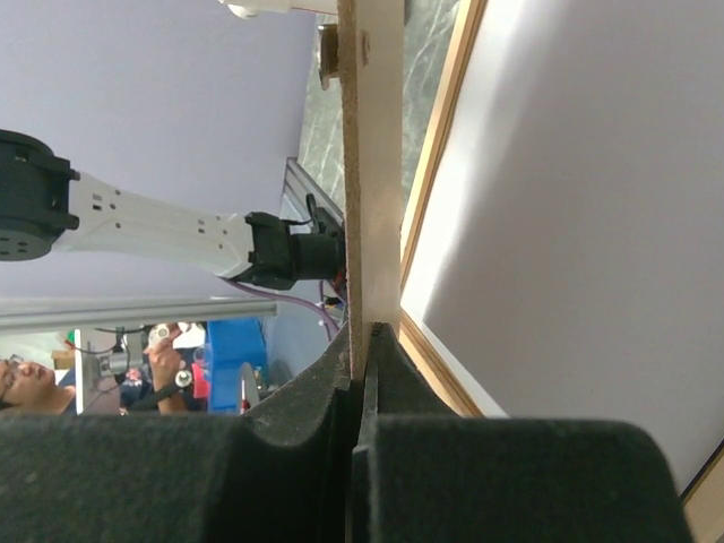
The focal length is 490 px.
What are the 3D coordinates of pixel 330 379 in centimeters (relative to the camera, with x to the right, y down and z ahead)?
(-0.6, 2.1, 9.6)

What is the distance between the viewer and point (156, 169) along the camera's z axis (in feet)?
2.686

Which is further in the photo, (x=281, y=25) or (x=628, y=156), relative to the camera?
(x=281, y=25)

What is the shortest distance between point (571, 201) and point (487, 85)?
13.5 centimetres

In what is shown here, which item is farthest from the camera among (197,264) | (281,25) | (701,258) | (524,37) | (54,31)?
(281,25)

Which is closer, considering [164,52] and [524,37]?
[524,37]

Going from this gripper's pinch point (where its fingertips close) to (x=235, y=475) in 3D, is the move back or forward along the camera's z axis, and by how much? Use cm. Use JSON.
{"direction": "back", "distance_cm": 11.4}

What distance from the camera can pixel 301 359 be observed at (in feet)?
2.824

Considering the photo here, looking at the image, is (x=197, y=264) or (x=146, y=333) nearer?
(x=197, y=264)

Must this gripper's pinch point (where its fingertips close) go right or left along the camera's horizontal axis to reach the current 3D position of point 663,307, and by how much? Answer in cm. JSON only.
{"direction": "right", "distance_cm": 16.5}

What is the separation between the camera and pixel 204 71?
0.771 m

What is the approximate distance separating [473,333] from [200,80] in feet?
1.999

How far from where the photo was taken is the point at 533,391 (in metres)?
0.356

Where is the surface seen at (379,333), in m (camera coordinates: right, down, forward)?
(0.005, 0.016, 0.127)

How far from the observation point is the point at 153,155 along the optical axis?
0.807 m

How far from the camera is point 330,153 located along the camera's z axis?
712mm

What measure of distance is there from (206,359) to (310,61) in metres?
0.657

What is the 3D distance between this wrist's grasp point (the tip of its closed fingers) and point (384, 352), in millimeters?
37

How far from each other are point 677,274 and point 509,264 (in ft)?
0.437

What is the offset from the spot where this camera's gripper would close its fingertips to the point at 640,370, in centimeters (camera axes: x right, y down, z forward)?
(16.0, 4.0, 12.7)

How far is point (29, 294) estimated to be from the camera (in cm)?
91.9

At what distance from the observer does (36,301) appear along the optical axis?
0.916 meters

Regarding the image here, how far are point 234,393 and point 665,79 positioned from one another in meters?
0.978

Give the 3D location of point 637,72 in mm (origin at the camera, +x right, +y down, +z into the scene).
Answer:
(159, -115, 273)

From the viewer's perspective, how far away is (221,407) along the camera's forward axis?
1.060m

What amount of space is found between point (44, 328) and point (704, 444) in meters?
1.016

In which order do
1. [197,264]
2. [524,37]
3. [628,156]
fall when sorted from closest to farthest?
[628,156] → [524,37] → [197,264]
